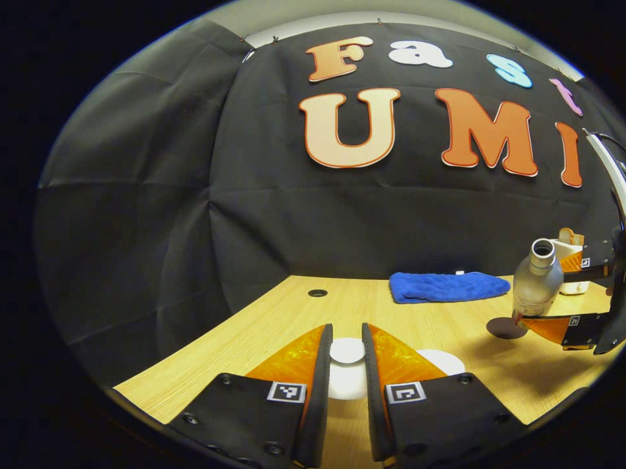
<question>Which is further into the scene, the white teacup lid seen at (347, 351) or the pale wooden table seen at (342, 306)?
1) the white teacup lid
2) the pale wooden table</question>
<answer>2)</answer>
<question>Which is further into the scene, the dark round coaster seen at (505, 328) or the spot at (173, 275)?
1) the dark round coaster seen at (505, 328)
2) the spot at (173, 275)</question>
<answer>2)</answer>
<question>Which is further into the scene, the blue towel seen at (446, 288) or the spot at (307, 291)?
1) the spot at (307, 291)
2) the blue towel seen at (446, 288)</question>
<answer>1)</answer>
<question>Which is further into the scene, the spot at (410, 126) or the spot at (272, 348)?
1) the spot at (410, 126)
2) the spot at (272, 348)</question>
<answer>1)</answer>
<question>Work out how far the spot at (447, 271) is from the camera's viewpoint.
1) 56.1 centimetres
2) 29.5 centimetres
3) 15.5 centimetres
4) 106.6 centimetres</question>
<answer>1)</answer>
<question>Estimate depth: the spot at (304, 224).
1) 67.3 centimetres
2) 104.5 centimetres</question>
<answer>1)</answer>
